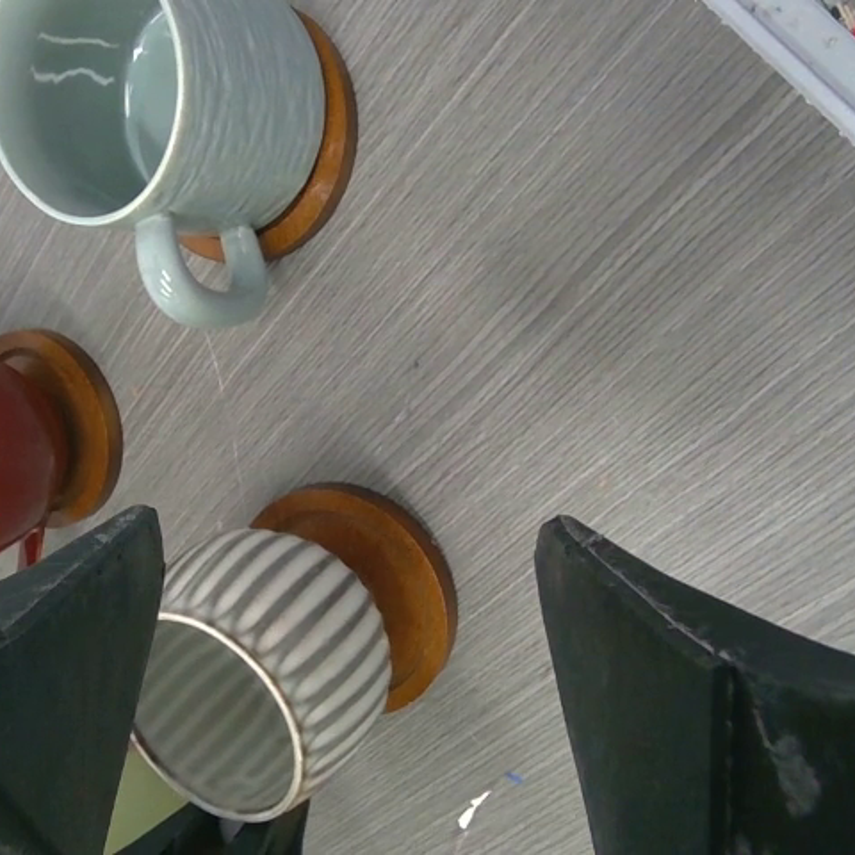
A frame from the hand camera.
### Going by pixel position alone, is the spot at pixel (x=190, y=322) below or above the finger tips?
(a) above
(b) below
a

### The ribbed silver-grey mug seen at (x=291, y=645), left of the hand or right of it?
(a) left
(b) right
a

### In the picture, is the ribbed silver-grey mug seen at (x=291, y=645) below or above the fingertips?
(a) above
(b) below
b

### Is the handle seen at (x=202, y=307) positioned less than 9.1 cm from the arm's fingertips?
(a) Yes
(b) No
b

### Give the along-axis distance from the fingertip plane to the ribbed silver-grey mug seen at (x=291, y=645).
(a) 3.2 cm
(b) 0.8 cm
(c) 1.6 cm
a

